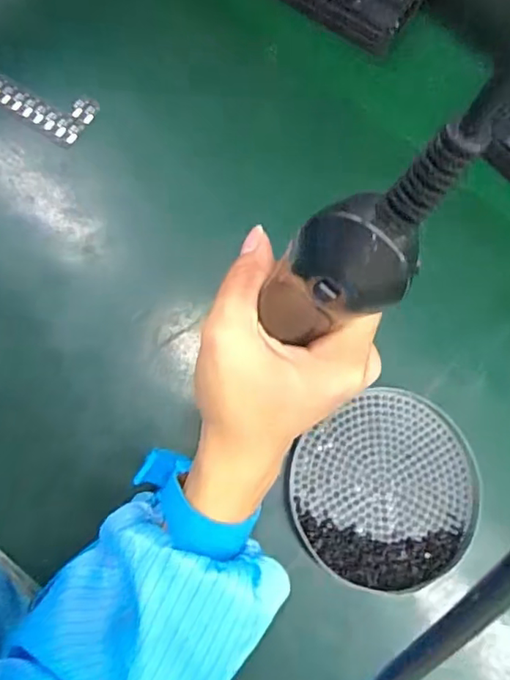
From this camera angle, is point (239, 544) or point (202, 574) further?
point (239, 544)

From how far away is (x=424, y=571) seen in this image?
34.1 cm

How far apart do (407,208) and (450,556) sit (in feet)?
0.894

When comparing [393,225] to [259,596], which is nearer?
[393,225]

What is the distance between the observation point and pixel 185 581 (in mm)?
251

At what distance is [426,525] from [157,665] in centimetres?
17.6

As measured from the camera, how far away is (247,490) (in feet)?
0.880

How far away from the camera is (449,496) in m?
0.355

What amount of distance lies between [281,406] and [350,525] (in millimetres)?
139

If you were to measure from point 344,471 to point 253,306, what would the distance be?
15.8 cm

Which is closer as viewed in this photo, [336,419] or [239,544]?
[239,544]

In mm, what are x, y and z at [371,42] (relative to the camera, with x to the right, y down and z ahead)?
(94, -239, 412)

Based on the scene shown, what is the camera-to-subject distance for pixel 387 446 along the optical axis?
0.358 meters

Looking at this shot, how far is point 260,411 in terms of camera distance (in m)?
0.248

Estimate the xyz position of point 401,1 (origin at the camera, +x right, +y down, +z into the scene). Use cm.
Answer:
(11.5, -26.4, 39.6)

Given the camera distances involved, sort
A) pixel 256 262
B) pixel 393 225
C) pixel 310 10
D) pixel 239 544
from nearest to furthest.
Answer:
pixel 393 225 < pixel 256 262 < pixel 239 544 < pixel 310 10

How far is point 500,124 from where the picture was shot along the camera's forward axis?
38.3 cm

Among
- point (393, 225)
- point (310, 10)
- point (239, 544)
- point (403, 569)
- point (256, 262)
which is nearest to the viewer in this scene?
point (393, 225)

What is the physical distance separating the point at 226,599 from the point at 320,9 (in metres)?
0.408

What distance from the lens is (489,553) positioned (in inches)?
14.57

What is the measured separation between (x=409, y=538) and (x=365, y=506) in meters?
0.031

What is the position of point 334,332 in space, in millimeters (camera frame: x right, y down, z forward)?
(33, -4, 228)

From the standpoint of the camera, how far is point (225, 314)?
0.240 metres
